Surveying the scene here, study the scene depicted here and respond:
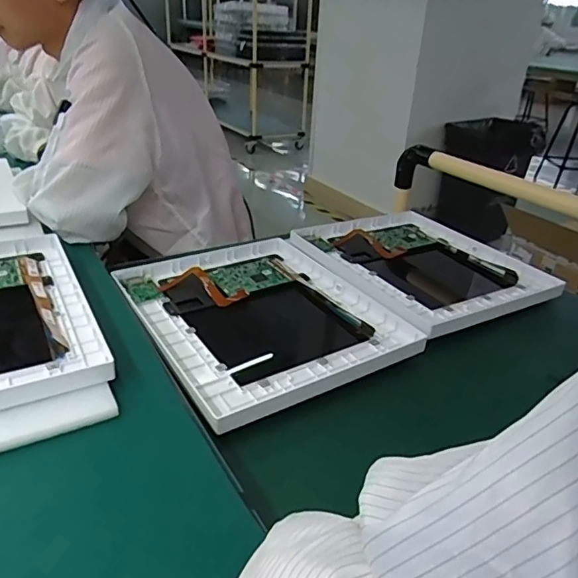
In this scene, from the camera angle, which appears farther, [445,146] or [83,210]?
[445,146]

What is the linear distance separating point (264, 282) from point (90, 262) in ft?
0.72

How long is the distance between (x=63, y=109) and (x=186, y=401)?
19.15 inches

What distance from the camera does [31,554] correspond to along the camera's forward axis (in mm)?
297

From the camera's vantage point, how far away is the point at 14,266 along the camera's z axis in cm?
57.2

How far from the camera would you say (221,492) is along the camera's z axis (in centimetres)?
34.5

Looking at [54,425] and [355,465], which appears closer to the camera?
[54,425]

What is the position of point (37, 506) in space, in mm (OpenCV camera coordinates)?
(-161, 139, 324)

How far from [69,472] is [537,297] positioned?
0.58 m

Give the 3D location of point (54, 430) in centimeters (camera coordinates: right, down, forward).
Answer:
(-17.7, 10.6, 38.2)

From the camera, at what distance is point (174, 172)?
798mm

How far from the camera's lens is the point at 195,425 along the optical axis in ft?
1.33

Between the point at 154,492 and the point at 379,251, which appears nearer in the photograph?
the point at 154,492

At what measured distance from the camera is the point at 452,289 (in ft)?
2.92

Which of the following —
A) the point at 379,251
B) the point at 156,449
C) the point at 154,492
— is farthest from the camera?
the point at 379,251

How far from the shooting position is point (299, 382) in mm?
491

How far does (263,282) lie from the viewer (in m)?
0.65

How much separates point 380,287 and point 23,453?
1.438ft

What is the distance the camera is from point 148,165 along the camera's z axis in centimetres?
75.1

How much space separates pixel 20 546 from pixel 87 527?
0.04 metres

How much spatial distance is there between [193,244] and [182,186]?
0.327 ft

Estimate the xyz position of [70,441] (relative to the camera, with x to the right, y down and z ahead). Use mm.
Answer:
(-163, 114, 379)

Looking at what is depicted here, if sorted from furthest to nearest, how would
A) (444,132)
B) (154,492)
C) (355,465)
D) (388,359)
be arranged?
(444,132)
(388,359)
(355,465)
(154,492)
